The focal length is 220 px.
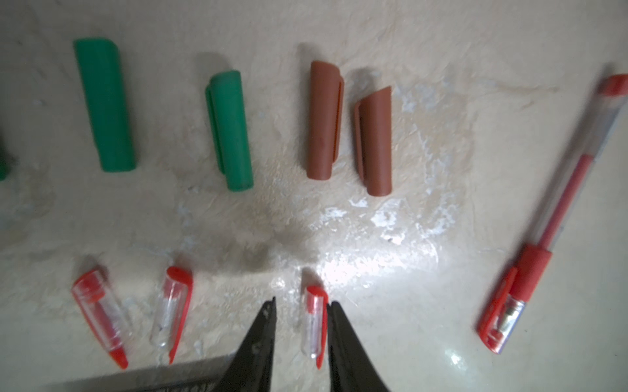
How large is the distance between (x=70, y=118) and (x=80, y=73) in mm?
18

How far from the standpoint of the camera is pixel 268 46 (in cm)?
8.4

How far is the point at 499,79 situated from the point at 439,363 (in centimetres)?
15.1

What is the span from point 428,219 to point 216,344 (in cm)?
12.3

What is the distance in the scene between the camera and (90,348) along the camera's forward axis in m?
0.105

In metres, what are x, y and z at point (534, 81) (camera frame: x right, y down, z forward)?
(0.105, -0.046, 0.100)

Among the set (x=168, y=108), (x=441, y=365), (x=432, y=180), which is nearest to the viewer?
(x=168, y=108)

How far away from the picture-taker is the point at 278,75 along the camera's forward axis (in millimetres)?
87

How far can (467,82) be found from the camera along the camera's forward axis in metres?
0.096

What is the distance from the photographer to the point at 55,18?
0.244 feet

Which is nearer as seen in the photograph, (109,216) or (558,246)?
(109,216)

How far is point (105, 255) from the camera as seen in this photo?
0.313 ft

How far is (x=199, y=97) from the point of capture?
0.280ft

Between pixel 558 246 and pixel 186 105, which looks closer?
pixel 186 105

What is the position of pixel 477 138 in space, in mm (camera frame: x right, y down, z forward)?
(82, -23, 103)

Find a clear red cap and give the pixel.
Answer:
(314, 325)

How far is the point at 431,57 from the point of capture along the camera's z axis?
3.62 inches

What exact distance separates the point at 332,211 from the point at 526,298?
0.121m
